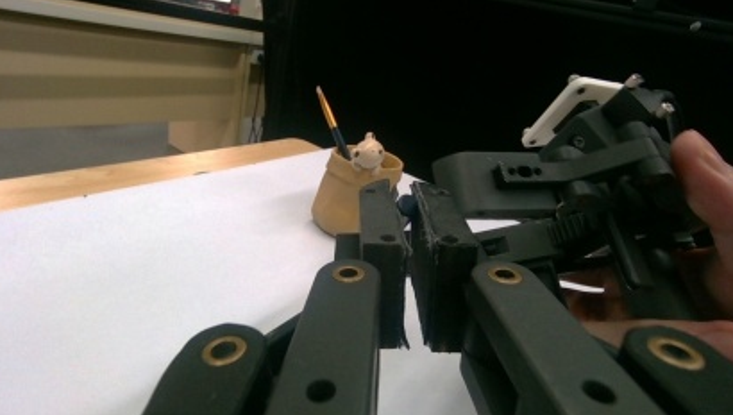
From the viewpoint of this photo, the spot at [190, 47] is 156 cm away.
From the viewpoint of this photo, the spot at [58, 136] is 199 cm away.
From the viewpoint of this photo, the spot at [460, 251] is 8 cm away.
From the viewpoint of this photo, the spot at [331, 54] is 120 cm away.
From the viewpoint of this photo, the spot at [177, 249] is 31 cm away.
